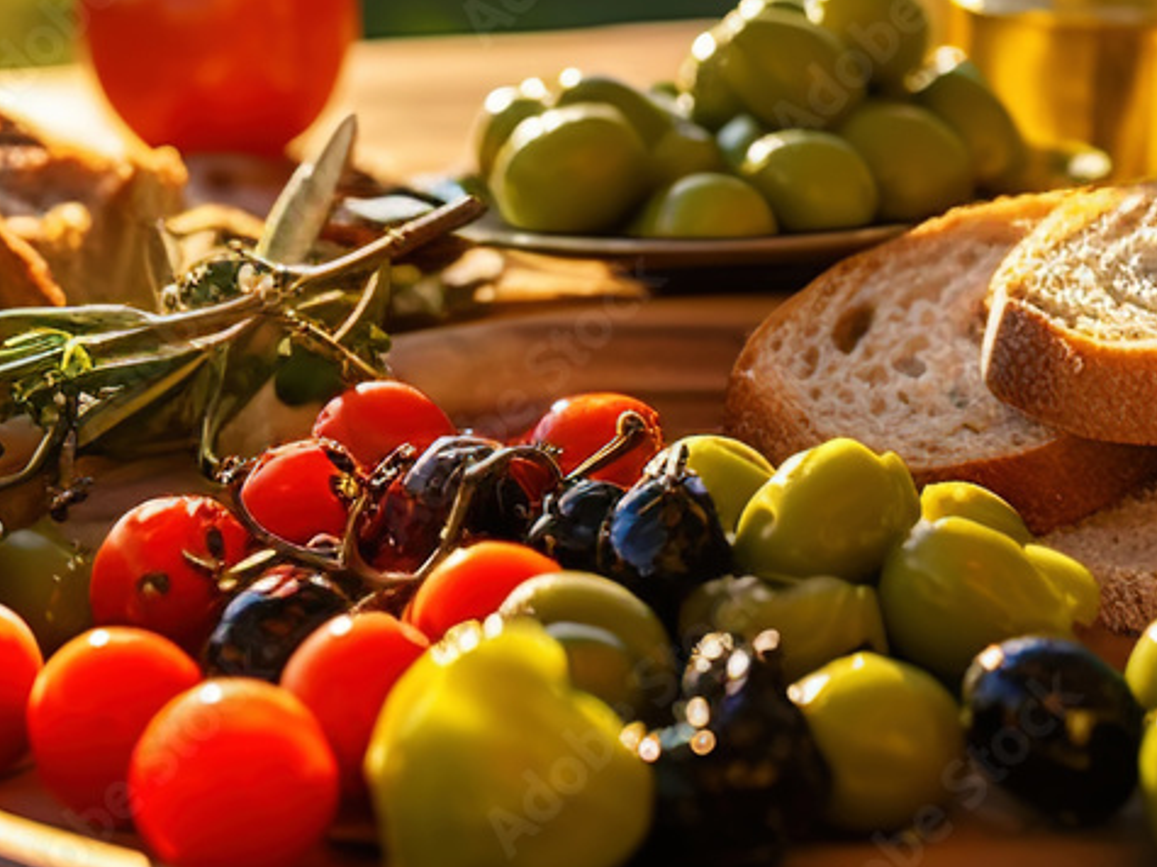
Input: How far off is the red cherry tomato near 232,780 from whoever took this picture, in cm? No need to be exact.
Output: Relative to the camera, the red cherry tomato near 232,780 sits at a depth of 39 centimetres.
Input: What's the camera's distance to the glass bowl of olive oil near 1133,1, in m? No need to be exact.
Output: The range from the camera to the glass bowl of olive oil near 1133,1 is 0.64 metres.
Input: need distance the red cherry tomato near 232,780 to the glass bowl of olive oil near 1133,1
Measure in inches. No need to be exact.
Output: The estimated distance from the glass bowl of olive oil near 1133,1 to the red cherry tomato near 232,780 is 12 inches.
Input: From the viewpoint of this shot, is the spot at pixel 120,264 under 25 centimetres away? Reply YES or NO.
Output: NO
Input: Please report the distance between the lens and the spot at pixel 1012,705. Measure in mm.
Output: The depth of the spot at pixel 1012,705 is 405 millimetres.
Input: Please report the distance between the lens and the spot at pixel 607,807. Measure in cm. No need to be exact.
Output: The spot at pixel 607,807 has a depth from the camera of 38 centimetres.
